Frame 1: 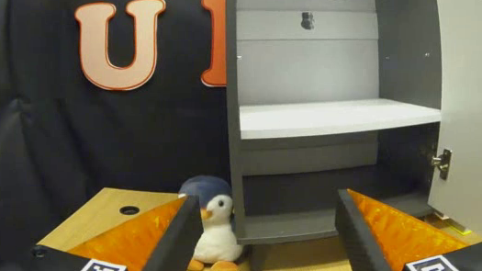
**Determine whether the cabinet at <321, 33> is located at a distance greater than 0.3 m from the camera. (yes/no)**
Yes.

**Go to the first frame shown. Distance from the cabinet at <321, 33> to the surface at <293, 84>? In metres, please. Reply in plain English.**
That's roughly 0.151 m.

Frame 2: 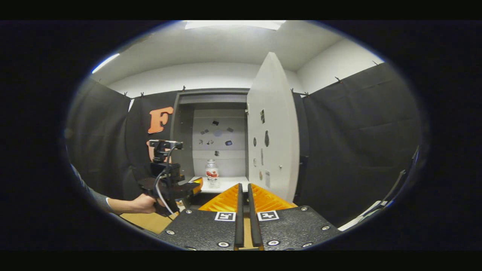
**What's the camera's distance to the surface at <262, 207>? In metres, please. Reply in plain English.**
0.082 m or so.

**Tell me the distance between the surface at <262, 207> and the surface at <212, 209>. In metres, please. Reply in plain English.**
approx 0.041 m

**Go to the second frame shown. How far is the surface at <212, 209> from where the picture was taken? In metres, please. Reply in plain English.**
The depth is 0.078 m.

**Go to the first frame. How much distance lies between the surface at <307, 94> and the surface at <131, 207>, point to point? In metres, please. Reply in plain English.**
Roughly 0.604 m in a straight line.

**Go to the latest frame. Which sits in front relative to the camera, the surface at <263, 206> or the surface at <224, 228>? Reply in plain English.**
Looks like the surface at <224, 228>.

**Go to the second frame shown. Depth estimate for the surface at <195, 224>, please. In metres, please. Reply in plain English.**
0.051 m, roughly.

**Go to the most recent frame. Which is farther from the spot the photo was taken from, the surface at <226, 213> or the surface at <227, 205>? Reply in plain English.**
The surface at <227, 205>, it's more distant.

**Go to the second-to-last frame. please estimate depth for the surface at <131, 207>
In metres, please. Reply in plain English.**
Roughly 0.800 m.

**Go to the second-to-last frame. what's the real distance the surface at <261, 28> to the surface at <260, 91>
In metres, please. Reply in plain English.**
That's roughly 0.164 m.

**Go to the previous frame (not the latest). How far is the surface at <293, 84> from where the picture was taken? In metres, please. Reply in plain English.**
About 0.659 m from the camera.

